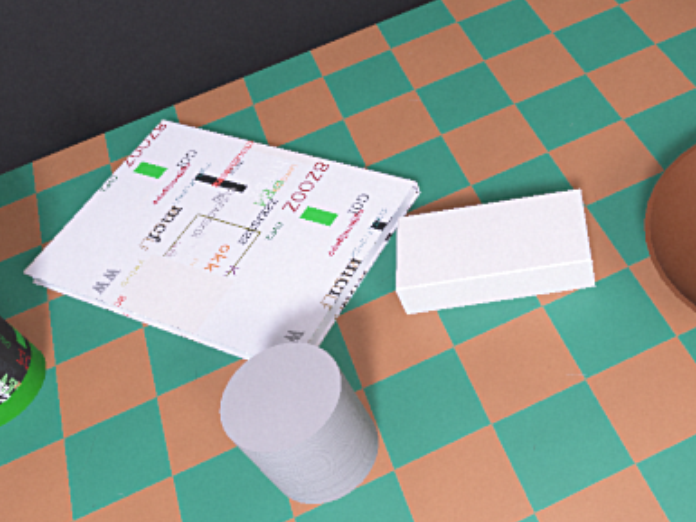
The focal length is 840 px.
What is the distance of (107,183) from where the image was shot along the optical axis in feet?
2.11

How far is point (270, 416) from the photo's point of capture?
41.1 cm

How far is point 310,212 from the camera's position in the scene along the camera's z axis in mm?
565

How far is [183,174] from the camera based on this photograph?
626 millimetres

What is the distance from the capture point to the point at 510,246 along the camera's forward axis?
1.564 feet

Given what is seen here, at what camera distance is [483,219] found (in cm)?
49.6

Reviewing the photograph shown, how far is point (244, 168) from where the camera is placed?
0.61 metres

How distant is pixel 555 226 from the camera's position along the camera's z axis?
475 millimetres
